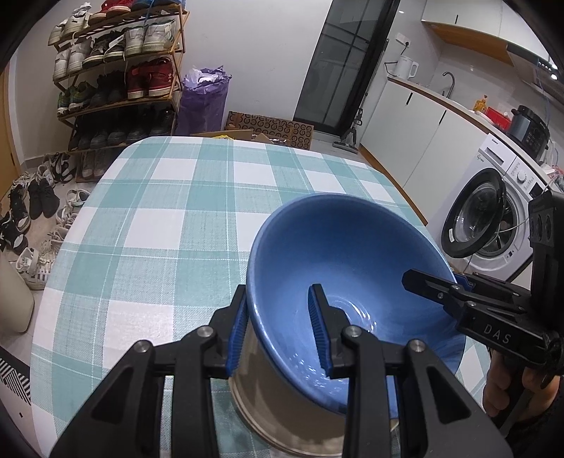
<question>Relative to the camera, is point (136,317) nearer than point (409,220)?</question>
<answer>Yes</answer>
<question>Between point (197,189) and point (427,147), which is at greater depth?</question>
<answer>point (427,147)</answer>
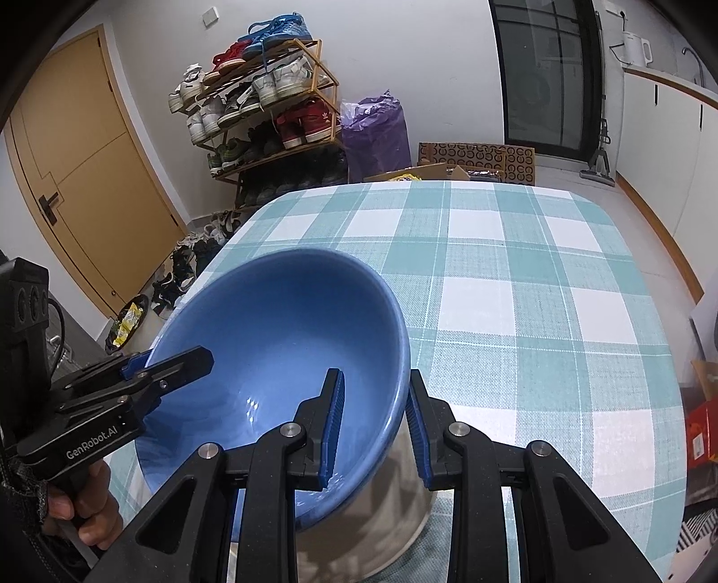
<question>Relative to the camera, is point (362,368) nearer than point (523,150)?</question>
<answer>Yes</answer>
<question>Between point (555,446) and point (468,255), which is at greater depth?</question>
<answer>point (468,255)</answer>
